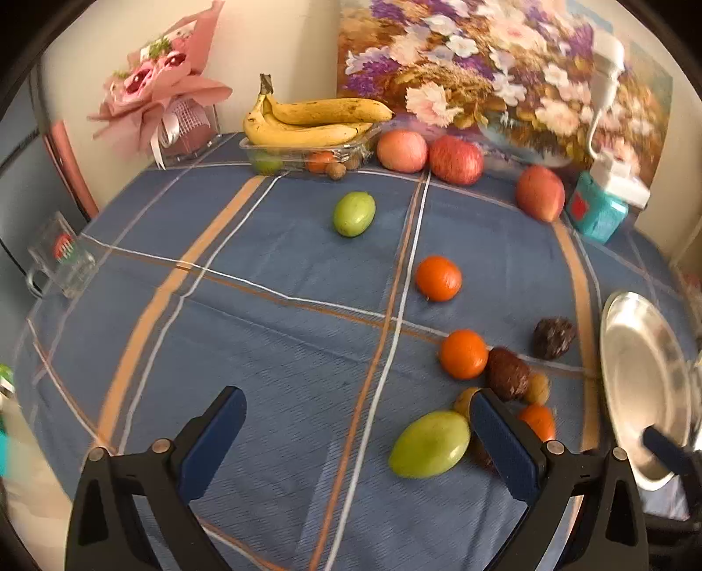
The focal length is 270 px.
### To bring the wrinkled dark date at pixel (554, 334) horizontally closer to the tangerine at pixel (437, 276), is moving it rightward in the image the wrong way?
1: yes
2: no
1

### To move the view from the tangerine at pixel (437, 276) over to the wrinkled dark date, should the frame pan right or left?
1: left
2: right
2

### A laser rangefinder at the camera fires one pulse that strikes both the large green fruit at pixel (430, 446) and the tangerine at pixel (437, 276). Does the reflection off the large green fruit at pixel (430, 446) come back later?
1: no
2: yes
1

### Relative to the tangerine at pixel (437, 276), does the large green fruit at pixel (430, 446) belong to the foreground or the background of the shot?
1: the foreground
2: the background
1

